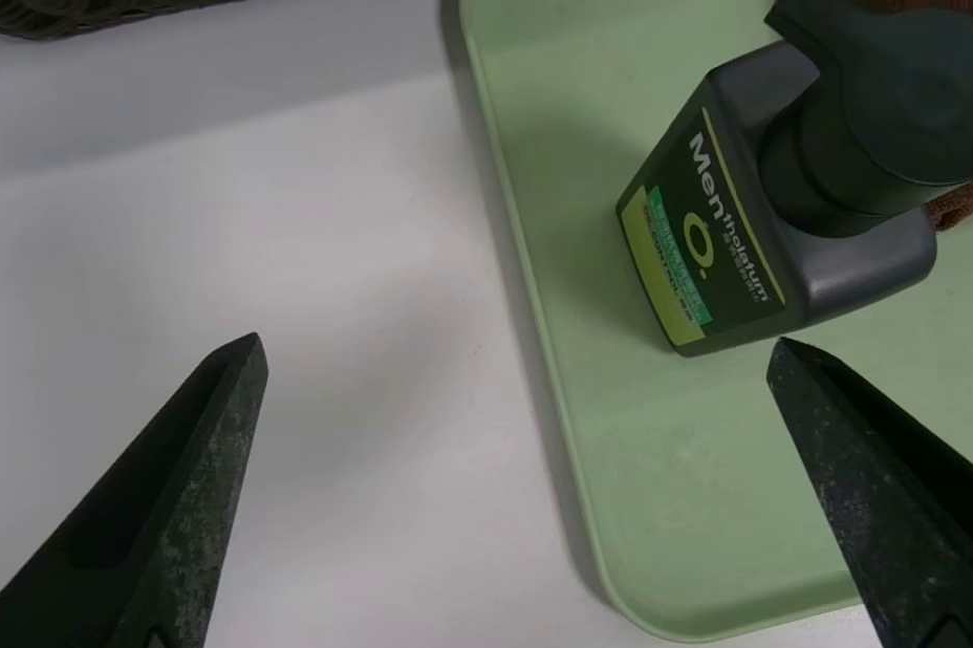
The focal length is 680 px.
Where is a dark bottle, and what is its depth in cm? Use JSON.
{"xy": [838, 127], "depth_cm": 11.8}
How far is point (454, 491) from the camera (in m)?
0.248
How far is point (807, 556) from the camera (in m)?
0.243
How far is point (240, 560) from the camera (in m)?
0.246
